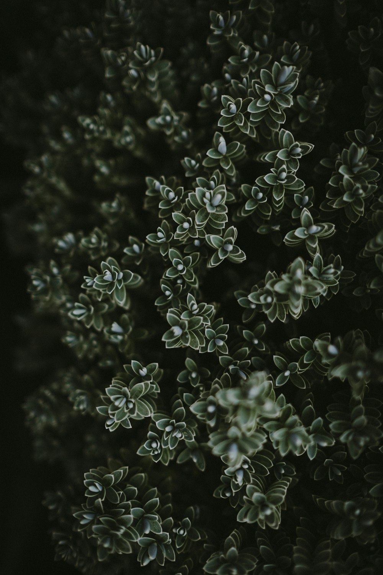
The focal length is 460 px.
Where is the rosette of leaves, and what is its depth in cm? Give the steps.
Location: (272, 97)
Edge pixels: (261, 132), (283, 65)
Apparent size = sqrt((283 - 261)^2 + (132 - 65)^2) = 71 px
Physical size ≈ 3.0 cm
Distance = focal length * physical size / apparent size = 460 * 3.0 / 71 = 19.4 cm
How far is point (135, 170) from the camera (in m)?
0.271
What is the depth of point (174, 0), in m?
0.242
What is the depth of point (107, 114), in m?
0.244
